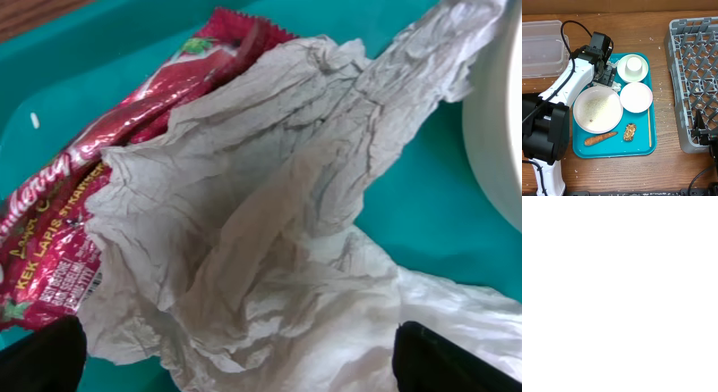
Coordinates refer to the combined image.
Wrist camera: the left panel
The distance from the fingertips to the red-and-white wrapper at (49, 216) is 7 cm.
